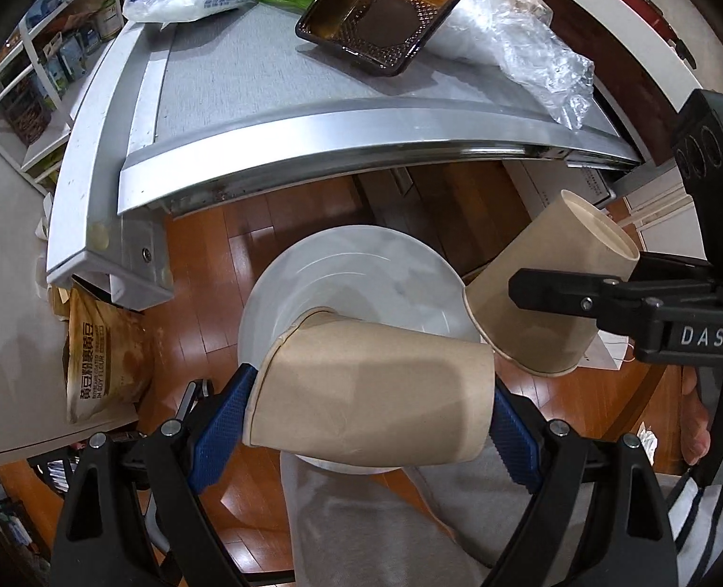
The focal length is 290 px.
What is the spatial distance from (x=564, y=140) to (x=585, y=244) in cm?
6.7

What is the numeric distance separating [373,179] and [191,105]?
2.360 feet

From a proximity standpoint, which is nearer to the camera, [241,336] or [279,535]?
[241,336]

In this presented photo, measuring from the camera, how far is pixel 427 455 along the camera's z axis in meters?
0.089

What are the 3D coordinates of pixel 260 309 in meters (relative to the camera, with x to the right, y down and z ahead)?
(-0.111, 0.017, 0.303)

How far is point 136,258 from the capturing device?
0.073m

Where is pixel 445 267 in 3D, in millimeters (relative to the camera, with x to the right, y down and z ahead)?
(100, -31, 337)

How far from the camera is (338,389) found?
0.313 feet

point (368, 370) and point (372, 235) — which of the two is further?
point (372, 235)

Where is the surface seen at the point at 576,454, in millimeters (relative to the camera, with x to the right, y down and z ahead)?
(58, 43, 53)

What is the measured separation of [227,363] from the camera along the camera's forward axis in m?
0.714

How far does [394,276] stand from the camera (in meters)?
0.405

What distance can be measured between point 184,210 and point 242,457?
800mm

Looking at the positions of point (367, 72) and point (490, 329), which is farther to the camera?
point (490, 329)

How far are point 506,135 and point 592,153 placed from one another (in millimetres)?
92

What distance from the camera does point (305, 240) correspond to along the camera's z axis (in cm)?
30.9

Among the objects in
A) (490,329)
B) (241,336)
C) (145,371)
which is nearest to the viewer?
(490,329)

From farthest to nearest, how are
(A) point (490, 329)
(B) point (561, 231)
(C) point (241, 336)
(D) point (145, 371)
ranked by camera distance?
1. (D) point (145, 371)
2. (C) point (241, 336)
3. (A) point (490, 329)
4. (B) point (561, 231)

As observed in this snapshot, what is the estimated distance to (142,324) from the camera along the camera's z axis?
633mm

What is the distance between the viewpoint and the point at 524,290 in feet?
0.382

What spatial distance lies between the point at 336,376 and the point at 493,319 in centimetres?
9.9

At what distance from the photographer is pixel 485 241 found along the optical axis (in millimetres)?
791

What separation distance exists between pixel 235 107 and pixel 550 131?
15.0cm
